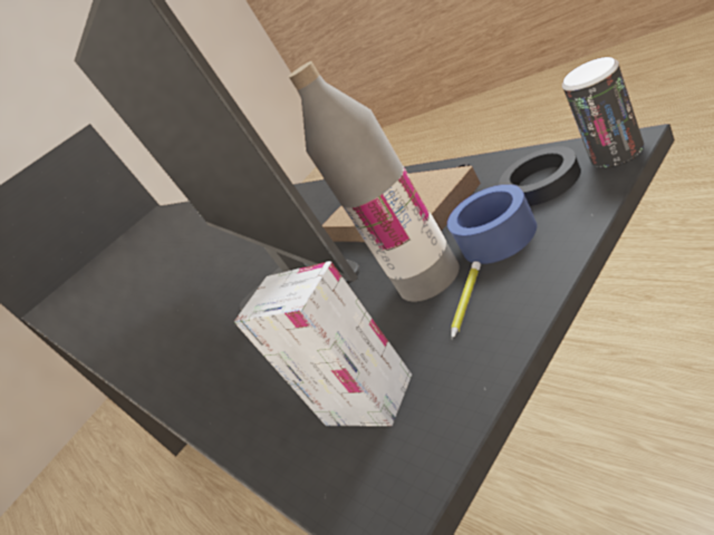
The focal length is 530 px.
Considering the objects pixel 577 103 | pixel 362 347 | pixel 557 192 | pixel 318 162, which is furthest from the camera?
pixel 557 192

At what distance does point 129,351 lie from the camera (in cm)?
109.4

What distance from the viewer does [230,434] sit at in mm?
683

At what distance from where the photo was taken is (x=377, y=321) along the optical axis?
70.2cm

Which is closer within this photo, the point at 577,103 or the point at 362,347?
the point at 362,347

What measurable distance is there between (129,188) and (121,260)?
47.4 centimetres

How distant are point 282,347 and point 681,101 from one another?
2489mm

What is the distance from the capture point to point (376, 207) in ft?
2.016

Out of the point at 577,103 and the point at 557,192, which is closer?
the point at 577,103

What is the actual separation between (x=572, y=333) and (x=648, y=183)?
42.76 inches

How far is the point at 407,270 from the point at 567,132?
2354mm

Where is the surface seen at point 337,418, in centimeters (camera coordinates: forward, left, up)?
(57.6, 2.1, -16.3)

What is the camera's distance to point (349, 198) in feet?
2.020

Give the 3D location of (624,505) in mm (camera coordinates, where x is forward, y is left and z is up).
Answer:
(1198, -600, -534)

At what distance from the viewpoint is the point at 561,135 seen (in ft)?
8.807

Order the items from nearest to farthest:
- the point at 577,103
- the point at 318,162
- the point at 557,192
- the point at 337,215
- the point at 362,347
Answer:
the point at 362,347
the point at 318,162
the point at 577,103
the point at 557,192
the point at 337,215

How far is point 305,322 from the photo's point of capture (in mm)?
477

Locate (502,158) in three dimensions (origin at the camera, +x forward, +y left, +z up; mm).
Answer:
(872, -238, 178)

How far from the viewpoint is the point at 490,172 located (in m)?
0.859

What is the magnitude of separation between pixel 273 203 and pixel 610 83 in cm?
41.9

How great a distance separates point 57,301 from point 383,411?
165.6 cm

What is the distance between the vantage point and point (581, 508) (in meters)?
1.241
